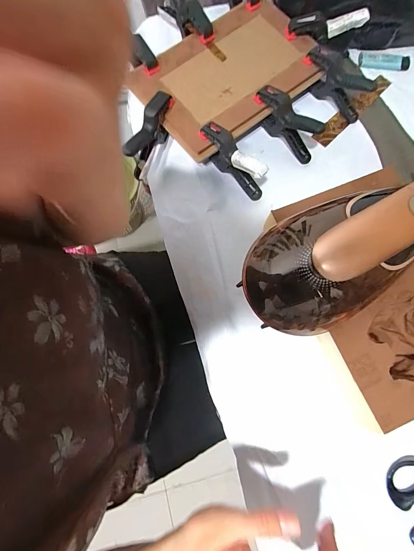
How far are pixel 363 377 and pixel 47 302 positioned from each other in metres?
0.296

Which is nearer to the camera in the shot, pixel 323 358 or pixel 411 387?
pixel 411 387

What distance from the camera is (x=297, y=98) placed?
441 mm

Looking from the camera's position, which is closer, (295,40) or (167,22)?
(295,40)

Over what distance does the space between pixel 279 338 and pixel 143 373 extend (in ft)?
0.647

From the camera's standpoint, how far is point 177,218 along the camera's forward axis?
0.424 metres

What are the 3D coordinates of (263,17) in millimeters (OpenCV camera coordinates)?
(83, -381, 433)

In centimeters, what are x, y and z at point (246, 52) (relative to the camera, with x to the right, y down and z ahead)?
(5.6, -31.6, 41.7)

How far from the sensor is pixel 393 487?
32.9 cm

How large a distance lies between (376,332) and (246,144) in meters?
0.308

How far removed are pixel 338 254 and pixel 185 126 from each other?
12.08 inches

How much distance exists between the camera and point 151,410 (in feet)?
1.363

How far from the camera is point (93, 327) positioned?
25.6 cm

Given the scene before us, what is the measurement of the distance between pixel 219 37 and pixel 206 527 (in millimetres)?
588

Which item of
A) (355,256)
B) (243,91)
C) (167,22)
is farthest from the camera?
(167,22)

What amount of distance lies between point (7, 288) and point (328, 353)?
331 millimetres

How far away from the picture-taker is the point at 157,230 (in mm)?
1131

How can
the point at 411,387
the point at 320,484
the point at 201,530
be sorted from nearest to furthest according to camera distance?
the point at 201,530, the point at 411,387, the point at 320,484

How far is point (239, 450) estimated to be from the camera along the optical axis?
0.374m

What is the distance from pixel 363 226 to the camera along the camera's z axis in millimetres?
188

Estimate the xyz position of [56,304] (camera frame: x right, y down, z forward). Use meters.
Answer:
(-0.114, 0.022, 0.222)

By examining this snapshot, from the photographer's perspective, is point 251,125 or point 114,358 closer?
point 114,358

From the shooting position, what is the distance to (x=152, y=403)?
0.417m
